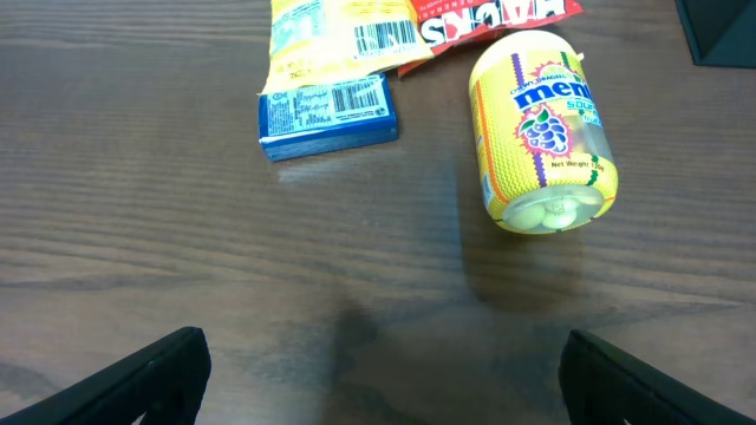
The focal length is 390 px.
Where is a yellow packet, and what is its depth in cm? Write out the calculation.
Pixel: (339, 39)
Edges: (271, 46), (428, 46)
Size in pixels = 428 − 271 = 157 px
Physical size ≈ 10.2 cm
Depth = focal length × physical size ÷ size in pixels = 390 × 10.2 ÷ 157 = 25.3 cm
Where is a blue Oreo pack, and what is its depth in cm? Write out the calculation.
Pixel: (328, 117)
Edges: (259, 129), (392, 106)
Size in pixels = √((392 − 259)² + (129 − 106)²) = 135 px
Physical size ≈ 7.5 cm
Depth = focal length × physical size ÷ size in pixels = 390 × 7.5 ÷ 135 = 21.7 cm
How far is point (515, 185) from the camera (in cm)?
15.7
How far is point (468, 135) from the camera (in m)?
0.229
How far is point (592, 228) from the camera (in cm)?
19.5
